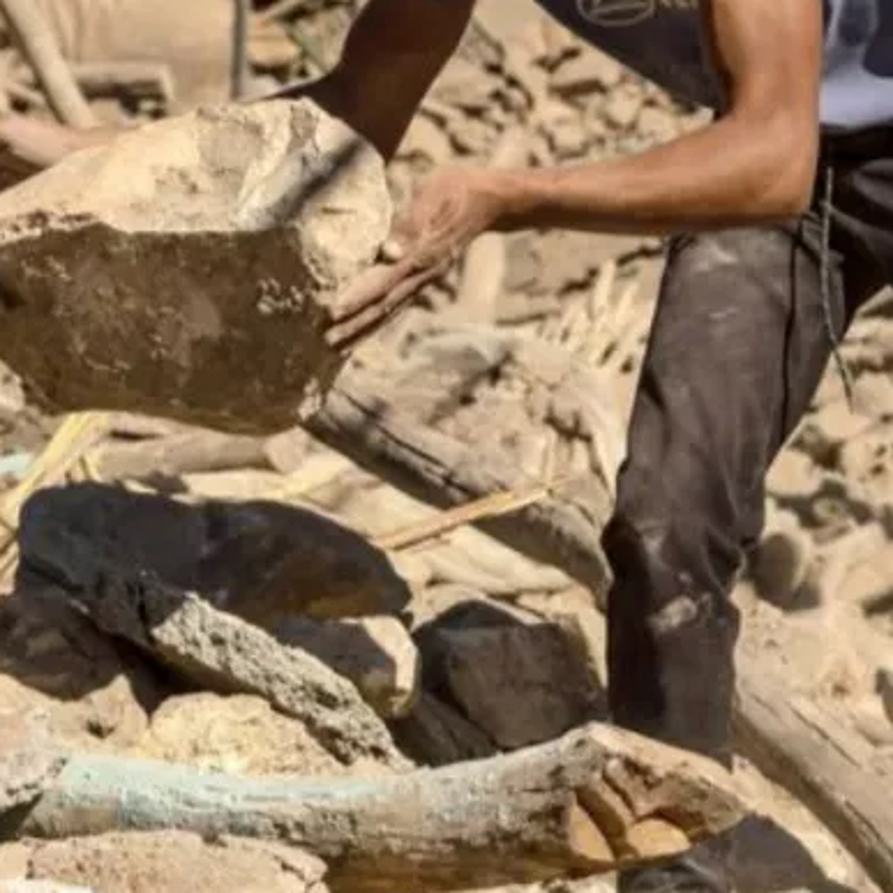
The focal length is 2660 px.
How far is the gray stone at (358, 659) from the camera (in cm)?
406.6
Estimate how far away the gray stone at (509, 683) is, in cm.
434.4
